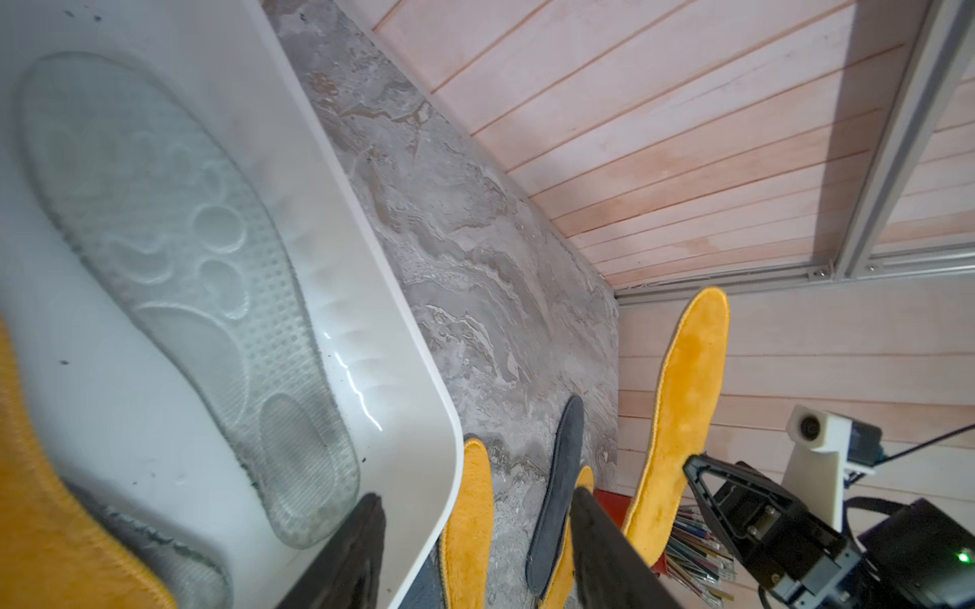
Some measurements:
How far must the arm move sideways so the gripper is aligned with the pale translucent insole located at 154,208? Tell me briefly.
Looks like 162 mm left.
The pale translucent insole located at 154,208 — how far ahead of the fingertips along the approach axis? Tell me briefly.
111 mm more.
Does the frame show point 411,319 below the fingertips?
No.
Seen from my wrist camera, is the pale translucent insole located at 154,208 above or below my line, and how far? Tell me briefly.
It's 55 mm up.
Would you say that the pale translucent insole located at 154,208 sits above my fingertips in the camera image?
Yes.
